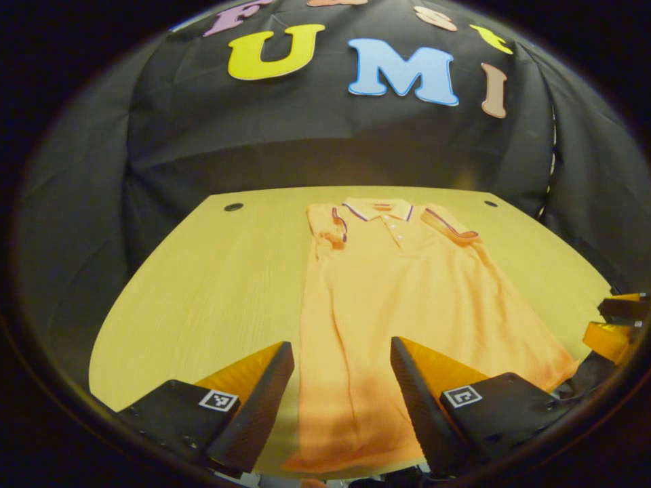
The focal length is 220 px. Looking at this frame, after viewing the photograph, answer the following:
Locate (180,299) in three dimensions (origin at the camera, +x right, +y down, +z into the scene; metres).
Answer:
(-0.227, 0.095, 0.271)

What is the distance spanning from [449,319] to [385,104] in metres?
0.713

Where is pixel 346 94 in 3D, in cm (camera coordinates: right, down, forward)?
(5.8, -55.5, 54.6)

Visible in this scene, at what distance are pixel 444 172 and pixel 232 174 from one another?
0.776 metres

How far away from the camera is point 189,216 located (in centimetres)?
54.3

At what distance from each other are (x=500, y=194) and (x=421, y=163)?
1.536 ft

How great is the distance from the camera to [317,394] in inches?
6.48

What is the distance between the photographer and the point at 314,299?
0.280m

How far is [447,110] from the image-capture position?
543mm

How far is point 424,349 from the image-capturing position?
0.113 metres

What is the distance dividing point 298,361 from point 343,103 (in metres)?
0.758

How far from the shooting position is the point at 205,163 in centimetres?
64.6

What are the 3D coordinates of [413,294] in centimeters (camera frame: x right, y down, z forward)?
(12.2, 8.0, 27.8)

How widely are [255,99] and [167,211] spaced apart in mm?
616

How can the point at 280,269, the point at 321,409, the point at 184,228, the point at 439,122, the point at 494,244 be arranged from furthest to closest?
the point at 439,122
the point at 184,228
the point at 494,244
the point at 280,269
the point at 321,409

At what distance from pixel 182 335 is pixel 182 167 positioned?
2.364 feet

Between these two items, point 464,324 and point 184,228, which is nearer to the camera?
point 464,324

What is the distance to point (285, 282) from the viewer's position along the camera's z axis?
313 millimetres

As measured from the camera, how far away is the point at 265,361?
0.351 feet

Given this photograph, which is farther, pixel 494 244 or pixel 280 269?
pixel 494 244

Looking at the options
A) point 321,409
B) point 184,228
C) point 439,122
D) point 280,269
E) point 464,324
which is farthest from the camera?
point 439,122

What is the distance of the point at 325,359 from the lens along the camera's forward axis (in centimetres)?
20.2
